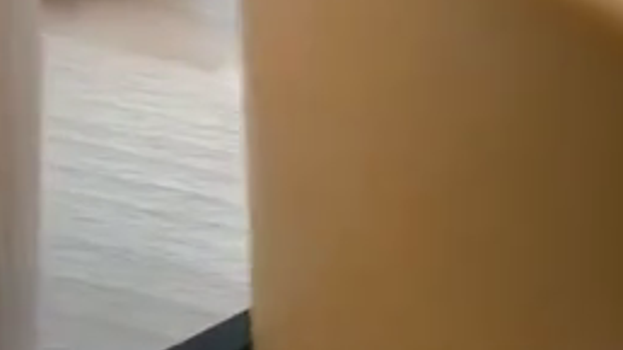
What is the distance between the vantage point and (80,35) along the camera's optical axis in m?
0.198

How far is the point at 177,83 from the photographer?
0.186m

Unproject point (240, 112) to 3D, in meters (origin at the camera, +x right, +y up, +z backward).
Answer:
(-0.014, 0.014, -0.179)

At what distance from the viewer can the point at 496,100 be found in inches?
1.86

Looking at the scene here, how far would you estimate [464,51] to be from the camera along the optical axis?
47 millimetres

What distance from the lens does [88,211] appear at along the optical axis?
0.152 metres

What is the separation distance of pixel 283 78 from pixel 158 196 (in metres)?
0.097

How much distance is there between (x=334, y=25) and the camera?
0.055 meters

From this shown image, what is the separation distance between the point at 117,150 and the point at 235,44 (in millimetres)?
49

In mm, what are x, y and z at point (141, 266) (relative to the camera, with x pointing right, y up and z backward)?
(-28, -16, -142)

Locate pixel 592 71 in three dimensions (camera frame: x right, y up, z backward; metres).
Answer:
(0.016, 0.006, -0.042)

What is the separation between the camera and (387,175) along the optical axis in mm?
57

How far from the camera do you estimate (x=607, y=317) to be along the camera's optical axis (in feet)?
0.163

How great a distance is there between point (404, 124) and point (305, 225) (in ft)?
0.059

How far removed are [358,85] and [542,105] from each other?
0.048 feet

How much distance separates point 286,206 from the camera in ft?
0.231

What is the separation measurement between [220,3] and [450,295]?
17.2 cm
